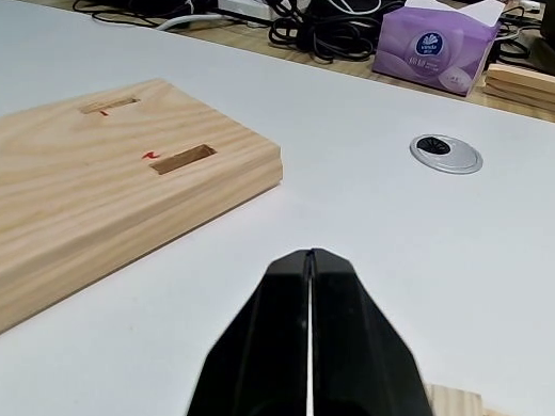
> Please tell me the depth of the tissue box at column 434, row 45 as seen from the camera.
36.5 cm
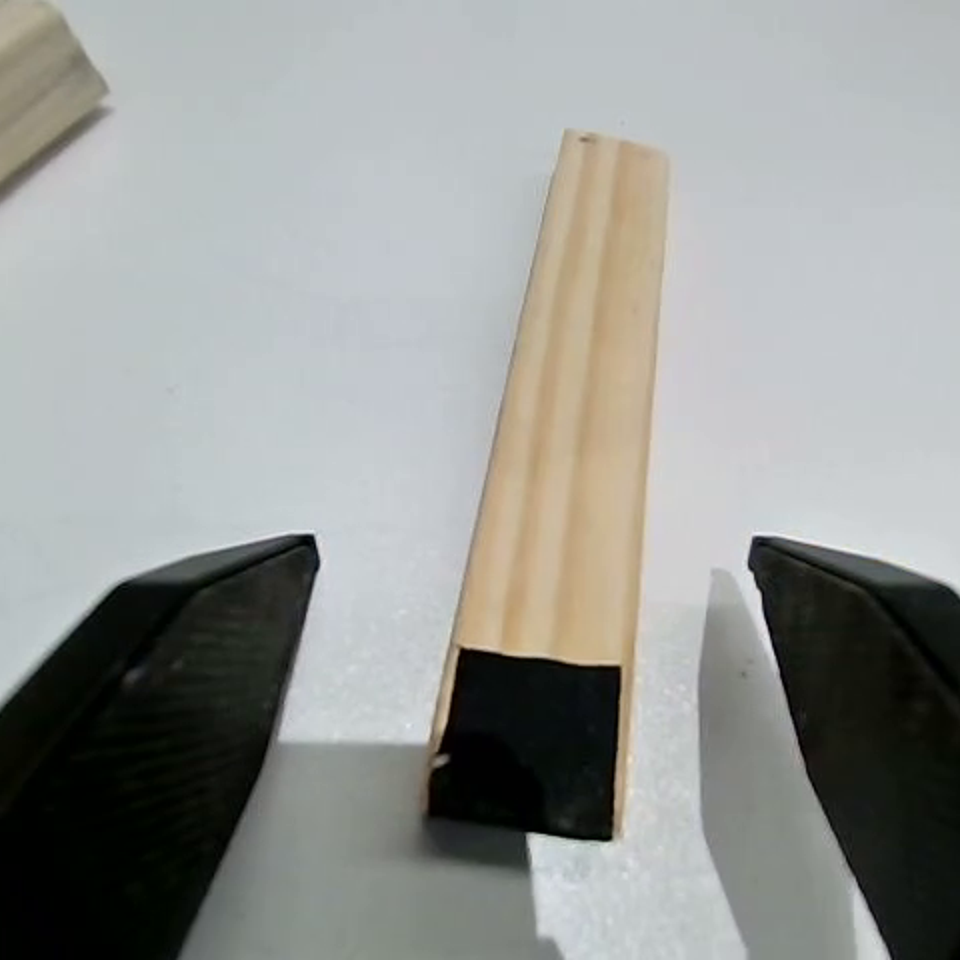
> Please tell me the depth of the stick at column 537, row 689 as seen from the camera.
8.5 cm
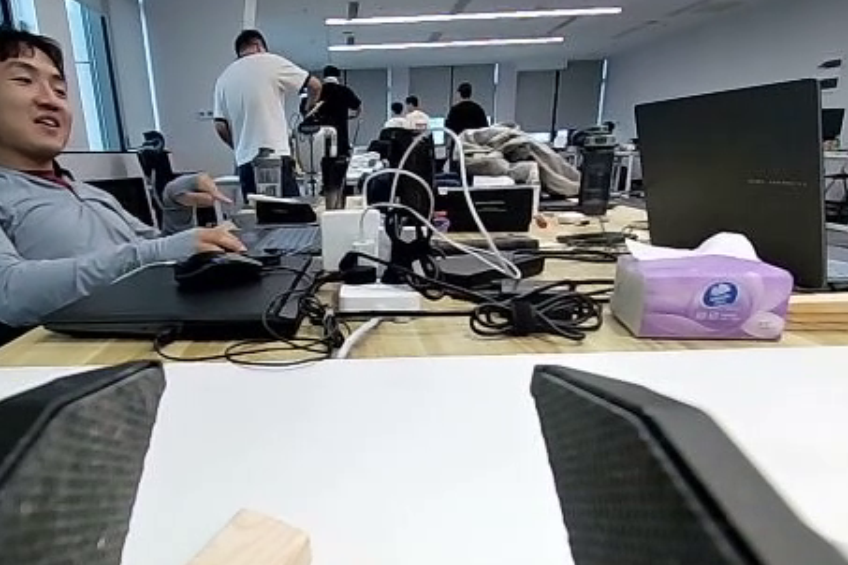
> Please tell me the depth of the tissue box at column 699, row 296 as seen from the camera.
51.5 cm
